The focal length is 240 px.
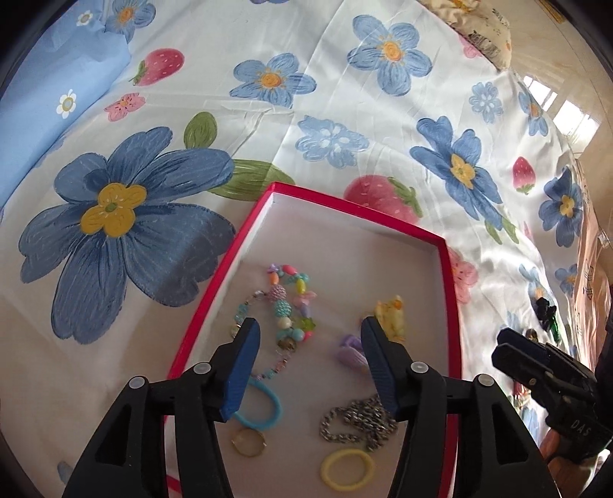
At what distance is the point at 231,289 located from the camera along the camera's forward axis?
0.188 meters

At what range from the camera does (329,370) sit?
168mm

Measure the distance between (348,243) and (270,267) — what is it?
89mm

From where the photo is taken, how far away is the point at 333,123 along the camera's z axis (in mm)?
333

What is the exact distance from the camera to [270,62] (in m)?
0.298

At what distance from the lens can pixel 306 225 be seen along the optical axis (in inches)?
9.68

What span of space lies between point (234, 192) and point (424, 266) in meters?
0.228

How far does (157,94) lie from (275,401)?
465 millimetres

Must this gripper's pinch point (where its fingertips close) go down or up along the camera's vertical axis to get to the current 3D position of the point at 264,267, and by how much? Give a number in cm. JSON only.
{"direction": "up", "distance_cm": 3.0}

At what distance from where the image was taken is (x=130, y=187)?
19.6 centimetres

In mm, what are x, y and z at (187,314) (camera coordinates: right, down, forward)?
(-95, 41, 163)

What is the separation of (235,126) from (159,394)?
32.7cm

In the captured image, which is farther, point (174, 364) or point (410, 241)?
point (410, 241)

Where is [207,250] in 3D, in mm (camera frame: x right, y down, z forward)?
(-90, -10, 194)

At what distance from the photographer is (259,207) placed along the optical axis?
224 mm

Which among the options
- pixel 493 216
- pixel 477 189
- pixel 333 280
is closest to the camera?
pixel 333 280

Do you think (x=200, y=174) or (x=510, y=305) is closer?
(x=200, y=174)

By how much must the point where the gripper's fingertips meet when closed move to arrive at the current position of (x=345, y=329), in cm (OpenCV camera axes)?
(3.0, 2.1, 6.1)

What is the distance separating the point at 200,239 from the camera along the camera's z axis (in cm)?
19.6

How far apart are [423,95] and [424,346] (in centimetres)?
45.3

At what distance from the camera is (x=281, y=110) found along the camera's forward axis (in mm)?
303

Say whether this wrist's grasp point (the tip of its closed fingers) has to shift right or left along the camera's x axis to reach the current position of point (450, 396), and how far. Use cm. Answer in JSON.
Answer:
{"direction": "right", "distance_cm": 4.9}

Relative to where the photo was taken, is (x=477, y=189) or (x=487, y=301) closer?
(x=487, y=301)

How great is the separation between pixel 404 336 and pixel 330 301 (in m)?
0.077

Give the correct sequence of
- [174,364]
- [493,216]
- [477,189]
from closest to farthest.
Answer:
1. [174,364]
2. [493,216]
3. [477,189]

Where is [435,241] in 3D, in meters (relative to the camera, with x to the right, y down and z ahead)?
(0.149, -0.025, 0.252)

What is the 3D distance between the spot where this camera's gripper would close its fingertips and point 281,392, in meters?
0.066
